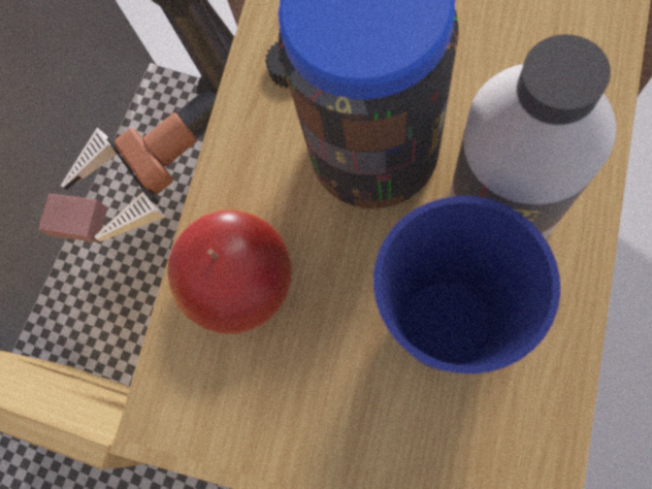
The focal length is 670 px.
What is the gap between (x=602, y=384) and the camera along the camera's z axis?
5.681 ft

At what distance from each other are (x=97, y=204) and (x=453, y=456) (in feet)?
1.988

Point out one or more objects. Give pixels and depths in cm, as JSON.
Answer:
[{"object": "cup", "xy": [467, 284], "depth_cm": 36.4}, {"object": "bottle", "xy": [539, 131], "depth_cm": 26.1}, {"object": "box", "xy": [73, 217], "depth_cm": 81.5}]

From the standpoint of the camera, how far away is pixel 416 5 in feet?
0.856

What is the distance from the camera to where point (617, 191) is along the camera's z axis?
1.252 ft

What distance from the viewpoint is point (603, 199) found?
38.1 centimetres

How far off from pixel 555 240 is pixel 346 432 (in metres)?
0.155

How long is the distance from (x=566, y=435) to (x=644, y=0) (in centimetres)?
25.9

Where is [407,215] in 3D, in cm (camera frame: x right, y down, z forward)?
(3.3, -1.2, 27.8)

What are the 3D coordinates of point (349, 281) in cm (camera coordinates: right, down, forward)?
(1.3, 2.1, 38.2)

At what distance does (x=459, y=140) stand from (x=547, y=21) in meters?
0.093

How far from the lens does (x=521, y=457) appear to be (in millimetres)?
349

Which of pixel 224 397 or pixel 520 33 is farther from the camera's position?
pixel 520 33

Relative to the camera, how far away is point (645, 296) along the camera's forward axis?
178.1 centimetres

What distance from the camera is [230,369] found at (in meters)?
0.374

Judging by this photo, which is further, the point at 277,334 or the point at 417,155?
the point at 277,334

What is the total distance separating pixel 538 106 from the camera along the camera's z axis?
247mm

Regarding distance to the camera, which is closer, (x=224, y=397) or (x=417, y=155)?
(x=417, y=155)
